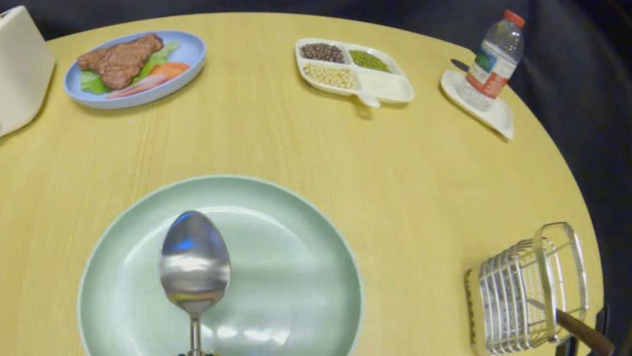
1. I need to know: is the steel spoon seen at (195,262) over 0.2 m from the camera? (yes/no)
No.
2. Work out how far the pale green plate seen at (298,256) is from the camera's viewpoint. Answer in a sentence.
The camera is 0.231 m from the pale green plate seen at (298,256).
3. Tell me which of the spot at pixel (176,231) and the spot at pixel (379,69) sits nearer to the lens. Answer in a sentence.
The spot at pixel (176,231) is in front.
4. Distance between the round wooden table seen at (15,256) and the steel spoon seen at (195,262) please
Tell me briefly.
Roughly 0.202 m.
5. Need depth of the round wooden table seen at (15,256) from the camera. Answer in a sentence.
Its depth is about 0.167 m.
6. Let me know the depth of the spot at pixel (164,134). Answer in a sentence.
I'd estimate 0.296 m.
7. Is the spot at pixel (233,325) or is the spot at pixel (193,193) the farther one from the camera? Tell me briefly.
Looks like the spot at pixel (193,193).
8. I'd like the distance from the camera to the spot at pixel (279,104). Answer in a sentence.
The spot at pixel (279,104) sits about 0.359 m away.
